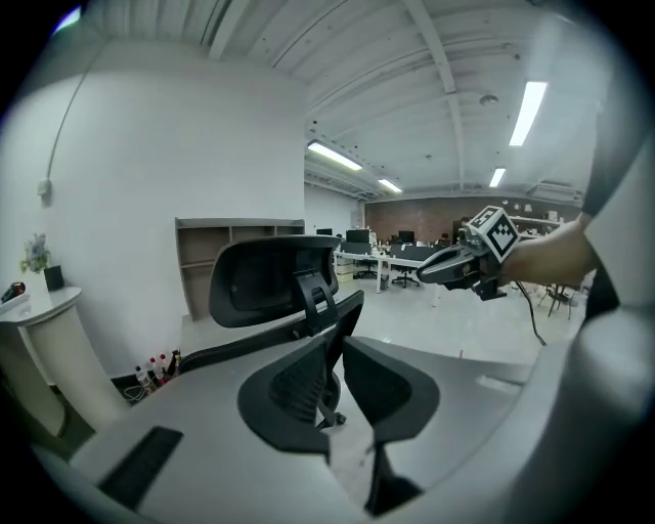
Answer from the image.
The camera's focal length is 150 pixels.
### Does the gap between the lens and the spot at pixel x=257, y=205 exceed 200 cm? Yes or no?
no

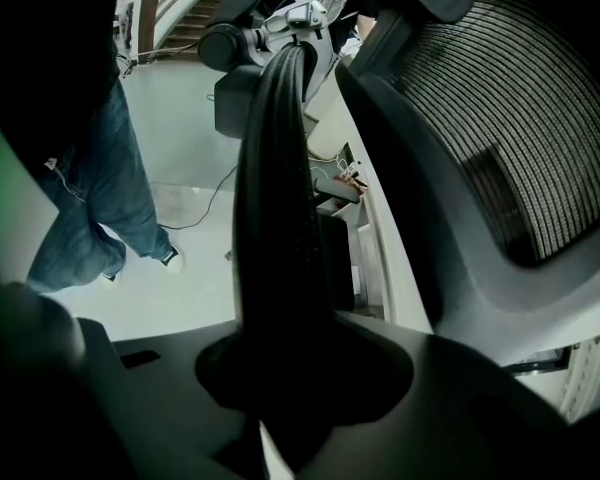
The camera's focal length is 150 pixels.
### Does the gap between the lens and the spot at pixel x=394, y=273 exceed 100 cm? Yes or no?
no

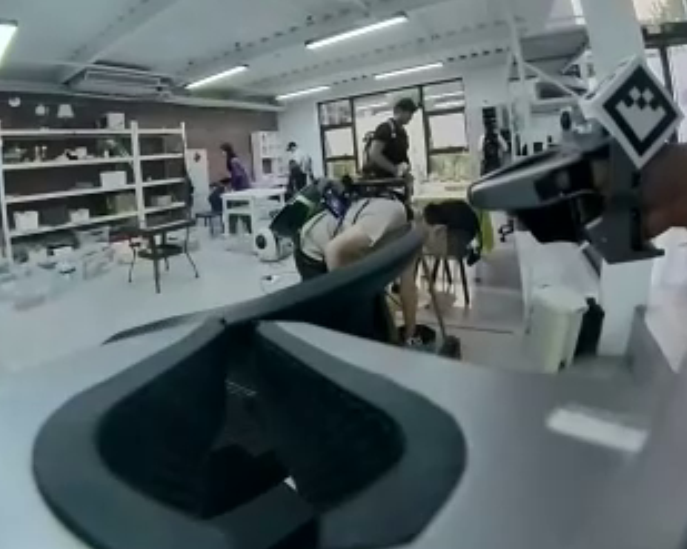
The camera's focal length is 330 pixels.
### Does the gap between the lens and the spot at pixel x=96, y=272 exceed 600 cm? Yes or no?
no

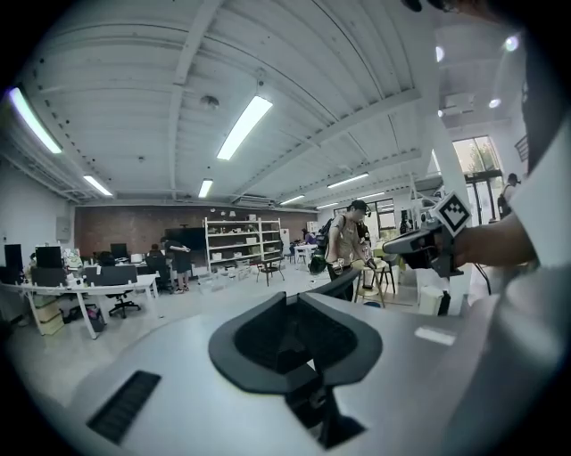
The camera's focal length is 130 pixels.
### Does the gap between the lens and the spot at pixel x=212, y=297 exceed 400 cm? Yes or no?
no

